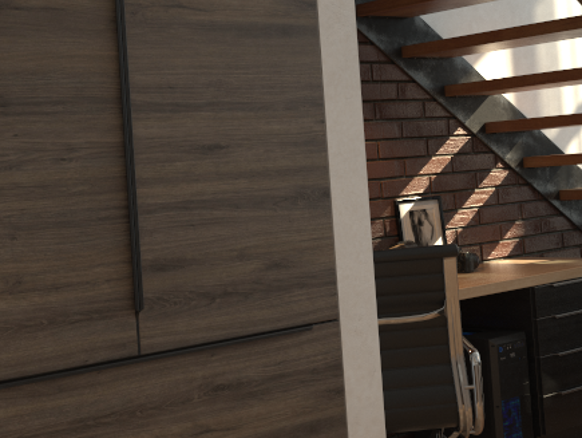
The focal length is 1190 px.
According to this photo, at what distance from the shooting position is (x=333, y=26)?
10.1 ft

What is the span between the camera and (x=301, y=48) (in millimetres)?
3020

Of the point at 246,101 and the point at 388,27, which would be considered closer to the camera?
the point at 246,101

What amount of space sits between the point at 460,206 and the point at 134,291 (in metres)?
2.90

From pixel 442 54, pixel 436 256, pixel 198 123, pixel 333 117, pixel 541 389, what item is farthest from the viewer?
pixel 442 54

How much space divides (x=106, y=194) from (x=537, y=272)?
2612 millimetres

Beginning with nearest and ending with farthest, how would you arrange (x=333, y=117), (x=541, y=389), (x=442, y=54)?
1. (x=333, y=117)
2. (x=541, y=389)
3. (x=442, y=54)

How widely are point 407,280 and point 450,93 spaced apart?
193cm

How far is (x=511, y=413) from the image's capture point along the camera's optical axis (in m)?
4.68

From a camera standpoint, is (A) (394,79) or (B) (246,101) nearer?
(B) (246,101)

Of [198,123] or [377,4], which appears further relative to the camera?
[377,4]

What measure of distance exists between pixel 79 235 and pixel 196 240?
0.30m

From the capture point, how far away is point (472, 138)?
213 inches

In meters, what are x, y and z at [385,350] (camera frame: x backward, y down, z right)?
(-3.58, 0.39, 0.29)

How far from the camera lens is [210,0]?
9.32 ft

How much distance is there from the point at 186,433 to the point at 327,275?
1.81 ft

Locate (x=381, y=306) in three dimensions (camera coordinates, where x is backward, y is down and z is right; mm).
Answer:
(-3535, 256, 270)

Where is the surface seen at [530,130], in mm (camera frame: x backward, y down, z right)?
(-5607, -420, 1143)

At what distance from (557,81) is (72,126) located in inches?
106

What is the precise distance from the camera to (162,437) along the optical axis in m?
2.75

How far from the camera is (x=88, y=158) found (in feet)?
8.65

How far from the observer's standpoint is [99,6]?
265 centimetres

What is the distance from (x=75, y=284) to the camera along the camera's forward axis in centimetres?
262
